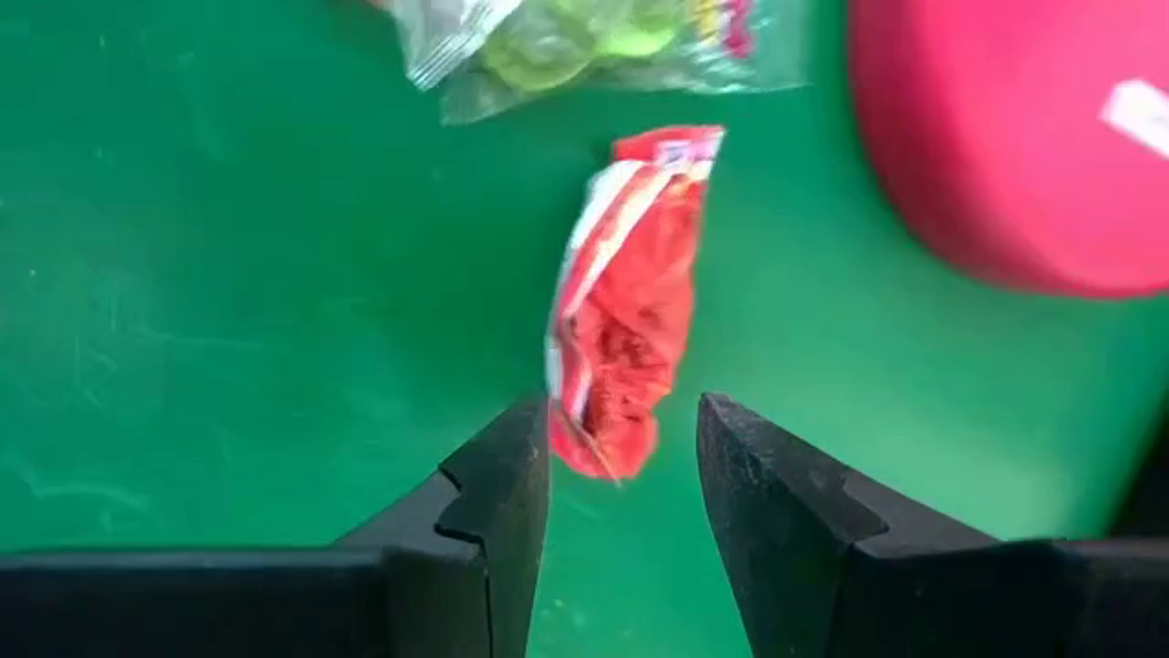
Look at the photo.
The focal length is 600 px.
(1) Is the breadth of the crumpled shiny red wrapped sweet located at (x=629, y=320) smaller than 0.01m?
Options: No | Yes
Solution: No
(2) The length of the crumpled shiny red wrapped sweet located at (x=629, y=320) is what?
Options: 0.132m | 0.045m | 0.026m | 0.077m
Solution: 0.077m
(3) Tell me the distance from the camera to the crumpled shiny red wrapped sweet located at (x=629, y=320).
Options: 0.384m | 0.220m | 0.126m | 0.670m
Solution: 0.126m
